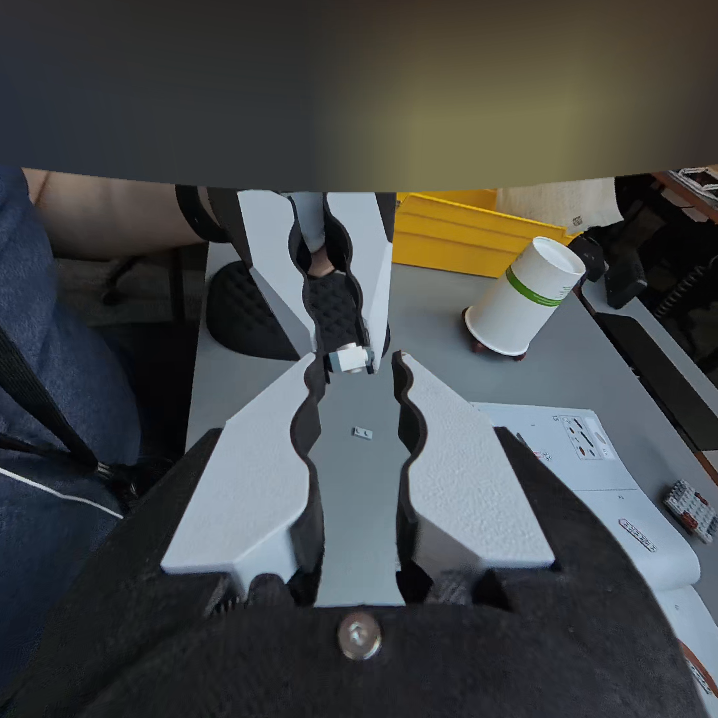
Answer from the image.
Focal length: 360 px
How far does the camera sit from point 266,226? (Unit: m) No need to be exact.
Roughly 0.18 m from the viewpoint.
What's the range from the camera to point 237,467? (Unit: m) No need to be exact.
Roughly 0.08 m.
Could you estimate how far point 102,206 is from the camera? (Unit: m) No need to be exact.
Roughly 0.31 m.
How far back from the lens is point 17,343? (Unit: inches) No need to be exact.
Approximately 8 in.
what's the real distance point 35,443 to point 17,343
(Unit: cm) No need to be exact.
Approximately 6 cm.
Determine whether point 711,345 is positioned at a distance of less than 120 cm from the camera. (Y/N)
N
